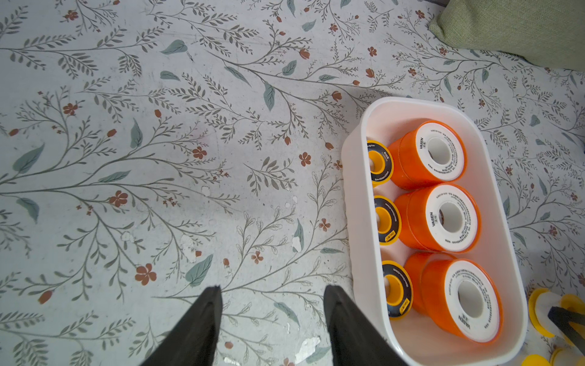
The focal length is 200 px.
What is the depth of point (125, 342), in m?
0.182
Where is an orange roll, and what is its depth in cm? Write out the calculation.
Position in the image: (462, 301)
Endpoints: (424, 303), (500, 299)
Span in pixels = √((500 − 424)² + (303 − 299)²) = 76 px
Actual span ≈ 7.6 cm
Depth = focal length × actual span / span in pixels = 200 × 7.6 / 76 = 20.0 cm
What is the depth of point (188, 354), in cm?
6.1
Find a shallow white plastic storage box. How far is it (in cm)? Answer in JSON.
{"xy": [425, 346], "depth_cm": 19.8}
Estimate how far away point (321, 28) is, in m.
0.306
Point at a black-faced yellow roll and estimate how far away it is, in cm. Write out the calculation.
Position in the image: (381, 158)
Endpoints: (378, 142), (384, 183)
Span in pixels = √((384 − 378)² + (183 − 142)²) = 41 px
Actual span ≈ 5.0 cm
Depth = focal length × actual span / span in pixels = 200 × 5.0 / 41 = 24.4 cm
